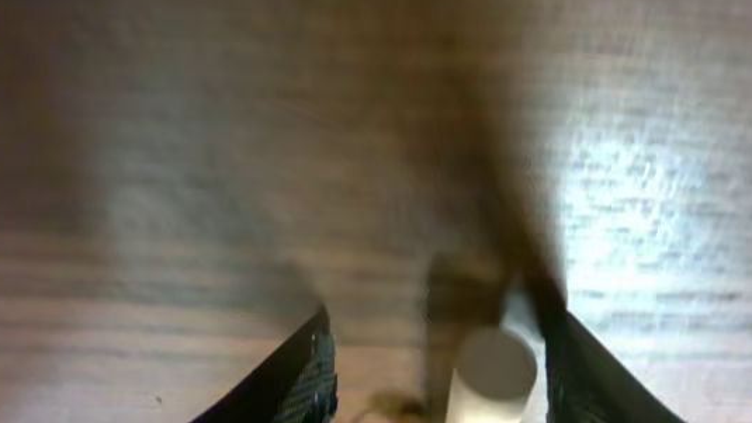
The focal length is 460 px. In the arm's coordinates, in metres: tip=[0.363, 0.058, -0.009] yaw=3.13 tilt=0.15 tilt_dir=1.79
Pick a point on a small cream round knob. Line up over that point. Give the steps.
Small cream round knob: pixel (495, 370)
Going straight down, the gripper lands at: (426, 327)
Offset right in the picture ~ 0.013 m
Offset up in the picture ~ 0.000 m
Picture right, in the arm's axes = (cos(yaw), sin(yaw)) = (cos(3.13), sin(3.13)) = (-1.000, 0.012)
Picture up, in the arm's axes = (-sin(yaw), cos(yaw)) = (-0.012, -1.000)
Move = offset right * picture right + offset up * picture up = 0.013 * (-1.000, 0.012) + 0.000 * (-0.012, -1.000) = (-0.013, 0.000) m
New position = tip + move = (0.363, 0.058) + (-0.013, 0.000) = (0.350, 0.058) m
Distance to move = sqrt((-0.013)**2 + 0.000**2) = 0.013 m
Lined up to begin with (within 0.02 m)? 0.013 < 0.02, so yes
